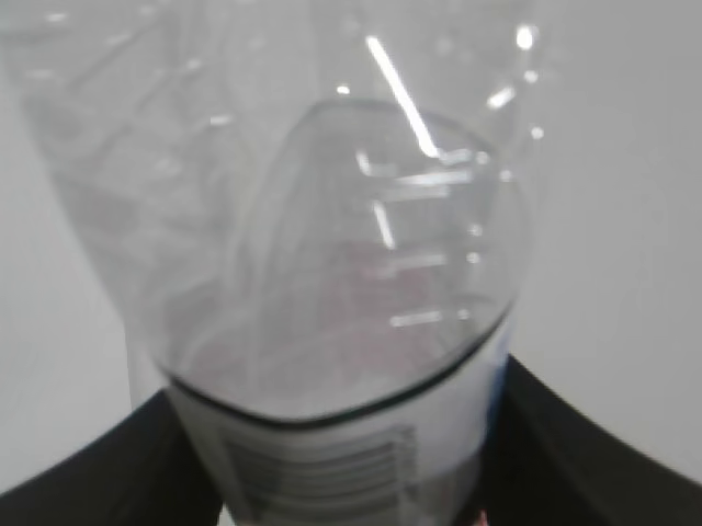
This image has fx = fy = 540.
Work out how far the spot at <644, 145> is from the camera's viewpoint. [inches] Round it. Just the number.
13

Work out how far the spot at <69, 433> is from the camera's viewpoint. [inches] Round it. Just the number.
12

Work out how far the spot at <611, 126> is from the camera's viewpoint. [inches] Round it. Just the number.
13

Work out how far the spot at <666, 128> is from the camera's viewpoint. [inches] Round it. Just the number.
13

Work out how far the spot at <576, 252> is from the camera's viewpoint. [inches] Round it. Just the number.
12

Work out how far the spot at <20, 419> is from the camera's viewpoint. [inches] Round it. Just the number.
12

